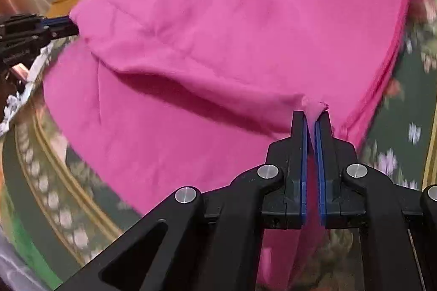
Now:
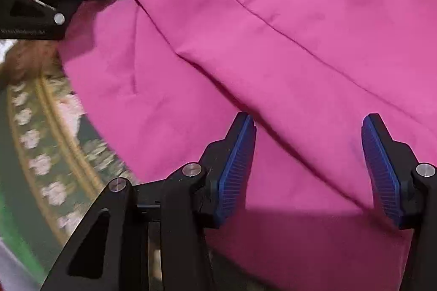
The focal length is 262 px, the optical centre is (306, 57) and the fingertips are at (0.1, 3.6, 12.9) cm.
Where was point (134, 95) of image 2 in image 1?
[99, 126]
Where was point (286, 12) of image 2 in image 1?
[203, 43]
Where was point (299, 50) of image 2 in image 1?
[213, 71]
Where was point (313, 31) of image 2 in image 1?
[226, 52]
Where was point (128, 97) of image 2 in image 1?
[96, 128]
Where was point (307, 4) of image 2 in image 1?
[220, 31]
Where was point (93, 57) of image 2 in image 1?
[70, 106]
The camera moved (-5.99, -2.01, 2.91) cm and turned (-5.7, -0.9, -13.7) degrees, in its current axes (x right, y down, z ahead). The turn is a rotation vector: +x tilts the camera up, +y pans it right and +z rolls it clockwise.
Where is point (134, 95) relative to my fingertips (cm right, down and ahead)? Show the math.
In image 1: (99, 126)
Lens distortion: noticeable, but triangulation still works here
Corrected for the turn = (99, 126) rotated by (5.7, 0.9, 13.7) degrees = (101, 49)
Shift in y = 49 - 95 = -46 px
Pixels from centre = 49 - 57 = -8 px
Depth = (focal length * move down - pixels from centre * move ahead) / shift = (262 * (-2.01) - (-8) * 2.91) / (-46) = (-526.62 - (-23.28)) / (-46) = -503.34 / (-46) = 10.9 cm
Right of the camera ≈ -8.6 cm
Down from the camera ≈ 1.9 cm
Offset = (right, down, depth) - fingertips = (-8.6, 1.9, 10.9) - (0.1, 3.6, 12.9) = (-8.7, -1.7, -2.0) cm
Between the fingers? no
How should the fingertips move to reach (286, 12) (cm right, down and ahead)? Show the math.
In image 1: (203, 43)
Lens distortion: too large to triangulate
Depth by eye ≈ 16.2 cm
Right of the camera = (x - centre x) * depth / focal length = (286 - 306) * 16.2 / 262 = -1.2 cm
Down from the camera = (y - centre y) * depth / focal length = (12 - 57) * 16.2 / 262 = -2.8 cm
Offset = (right, down, depth) - fingertips = (-1.2, -2.8, 16.2) - (0.1, 3.6, 12.9) = (-1.3, -6.4, 3.3) cm
Between the fingers? no
